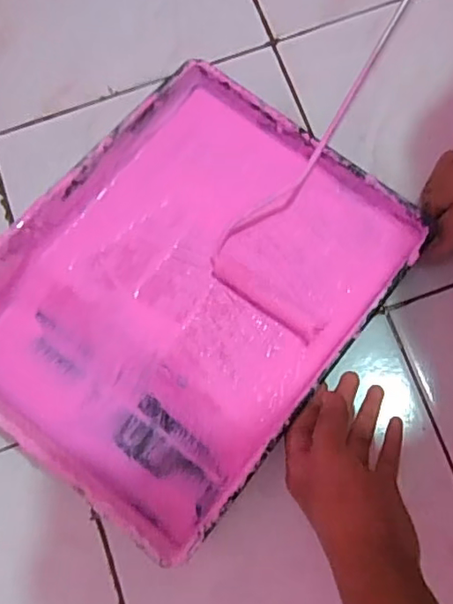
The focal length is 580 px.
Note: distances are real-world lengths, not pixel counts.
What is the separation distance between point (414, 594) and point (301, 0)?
1.851ft

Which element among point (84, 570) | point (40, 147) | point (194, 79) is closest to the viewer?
point (84, 570)

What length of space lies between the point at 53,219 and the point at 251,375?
217 millimetres

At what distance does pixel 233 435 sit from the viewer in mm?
494

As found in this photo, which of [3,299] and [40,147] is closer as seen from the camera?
[3,299]

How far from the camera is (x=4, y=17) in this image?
2.111ft

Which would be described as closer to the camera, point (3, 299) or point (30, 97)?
point (3, 299)

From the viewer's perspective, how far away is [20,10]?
2.118 ft

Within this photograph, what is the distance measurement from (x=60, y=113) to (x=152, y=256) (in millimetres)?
195

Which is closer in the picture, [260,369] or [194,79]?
[260,369]

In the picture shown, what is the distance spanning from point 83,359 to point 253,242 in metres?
0.18

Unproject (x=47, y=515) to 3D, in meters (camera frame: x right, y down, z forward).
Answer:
(-0.158, 0.190, 0.521)

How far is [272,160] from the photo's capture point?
547 millimetres

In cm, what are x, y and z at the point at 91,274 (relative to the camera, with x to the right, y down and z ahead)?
(-11.8, -2.3, 52.7)

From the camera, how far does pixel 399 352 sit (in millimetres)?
519

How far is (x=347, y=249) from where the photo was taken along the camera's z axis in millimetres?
514

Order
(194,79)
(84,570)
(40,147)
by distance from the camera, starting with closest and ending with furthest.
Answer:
(84,570)
(194,79)
(40,147)

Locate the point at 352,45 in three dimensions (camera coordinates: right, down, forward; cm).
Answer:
(13.1, -26.3, 61.0)

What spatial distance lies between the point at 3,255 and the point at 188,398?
0.632 feet

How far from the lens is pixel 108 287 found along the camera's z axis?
52.0 centimetres

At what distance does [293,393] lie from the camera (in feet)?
1.60

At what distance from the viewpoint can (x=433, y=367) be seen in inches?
20.78

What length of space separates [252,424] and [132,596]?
17.1 cm
